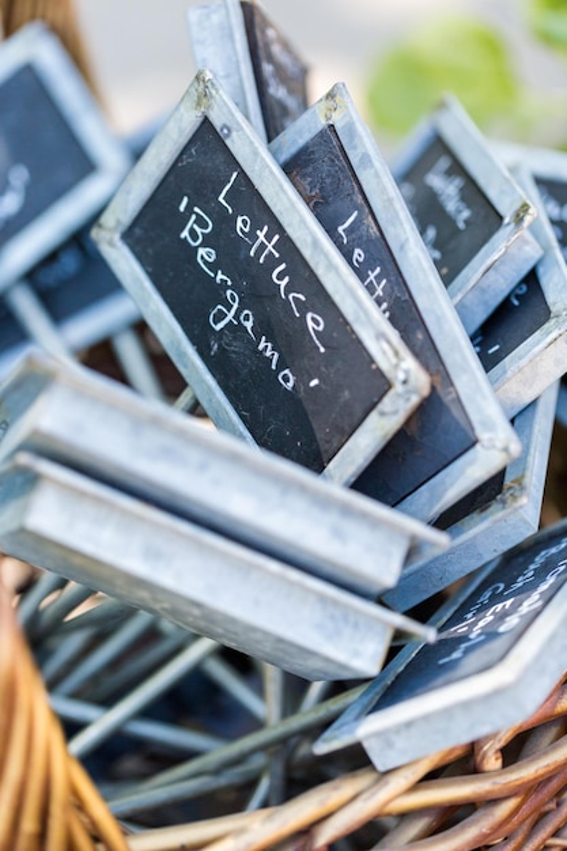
Could you figure out which of the spot at column 273, row 398 and the spot at column 155, row 442 is farther away? Answer: the spot at column 273, row 398
Is the galvanized metal frame seen at column 424, row 301 in excess of 30 inches from the lens? (Y/N) Answer: N
farther from camera: the spot at column 332, row 434 than the spot at column 165, row 424? (Y/N) Answer: Y
